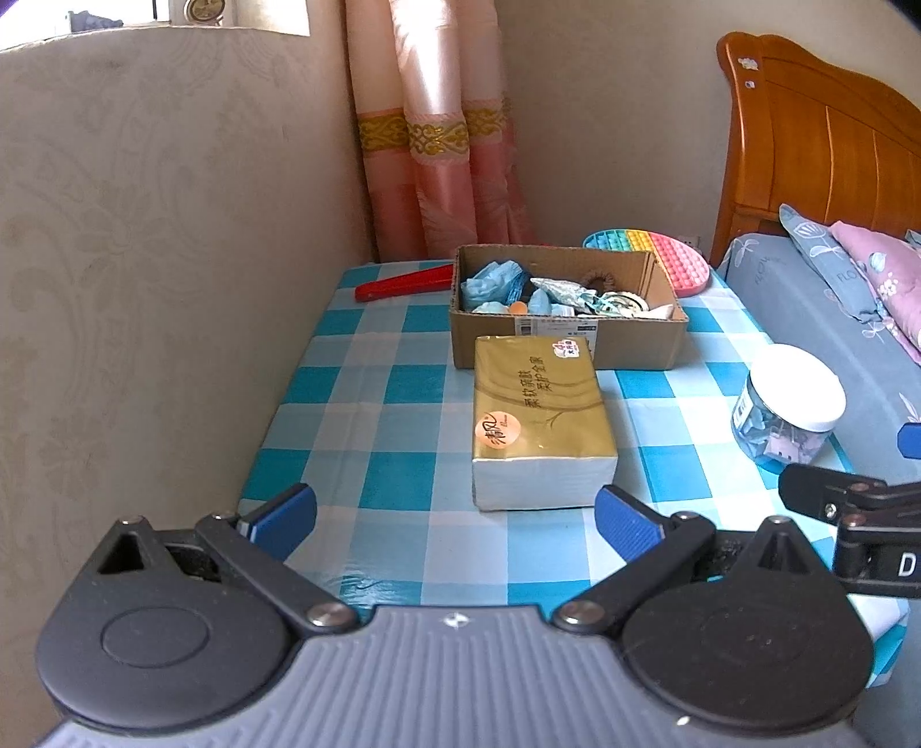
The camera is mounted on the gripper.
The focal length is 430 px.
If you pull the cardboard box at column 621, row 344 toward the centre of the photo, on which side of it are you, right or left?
Left.
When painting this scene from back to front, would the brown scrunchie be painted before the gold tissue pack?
Yes.
